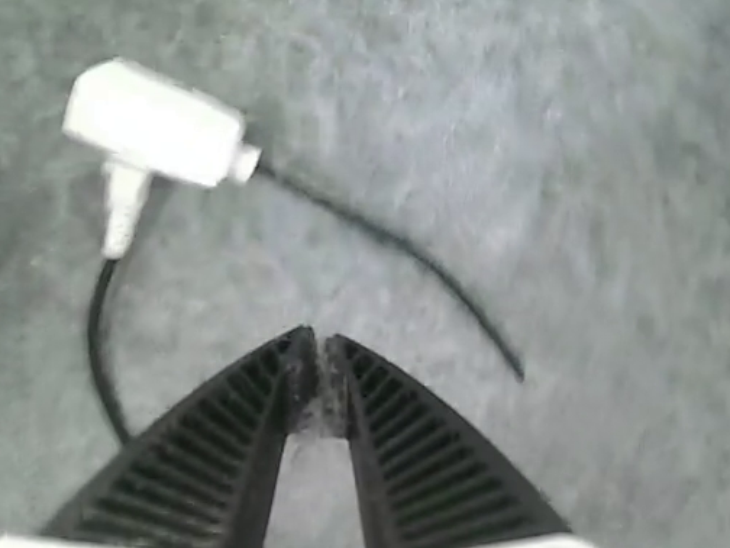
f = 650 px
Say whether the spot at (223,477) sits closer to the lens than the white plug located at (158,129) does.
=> Yes.
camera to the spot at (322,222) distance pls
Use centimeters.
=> 23.6 cm.
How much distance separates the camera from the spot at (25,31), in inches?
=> 8.3 in.
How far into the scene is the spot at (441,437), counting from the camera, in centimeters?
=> 10.2 cm.
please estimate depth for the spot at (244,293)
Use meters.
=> 0.244 m.
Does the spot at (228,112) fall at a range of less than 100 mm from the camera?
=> No.
